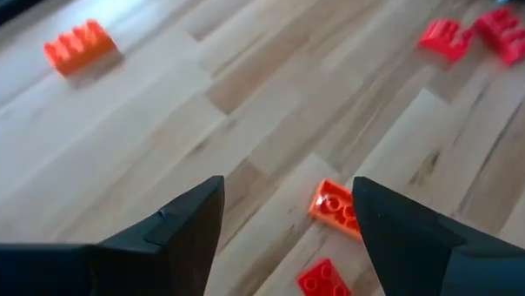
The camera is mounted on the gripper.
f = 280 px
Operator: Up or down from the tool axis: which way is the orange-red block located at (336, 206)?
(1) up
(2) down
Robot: (2)
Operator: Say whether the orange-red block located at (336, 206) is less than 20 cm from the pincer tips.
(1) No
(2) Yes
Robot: (2)
